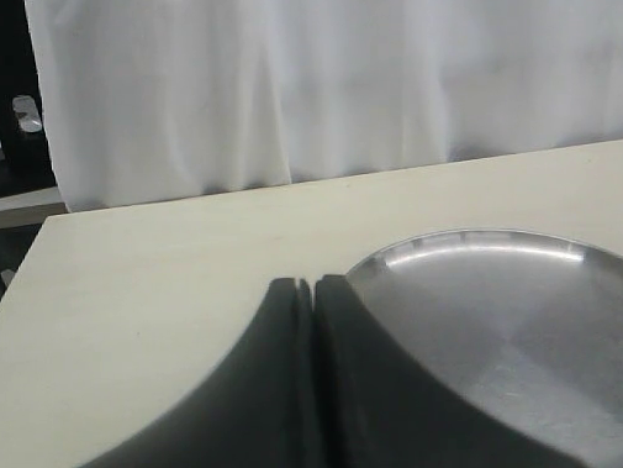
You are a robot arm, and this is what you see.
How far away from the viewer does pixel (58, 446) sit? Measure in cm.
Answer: About 38.7 cm.
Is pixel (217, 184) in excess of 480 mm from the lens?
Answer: Yes
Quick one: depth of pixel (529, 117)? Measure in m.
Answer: It's 0.709 m away.
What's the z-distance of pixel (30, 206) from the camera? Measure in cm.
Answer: Close to 78.5 cm.
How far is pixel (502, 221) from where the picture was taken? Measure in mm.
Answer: The camera is 586 mm from pixel (502, 221).
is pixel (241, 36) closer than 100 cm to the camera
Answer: Yes
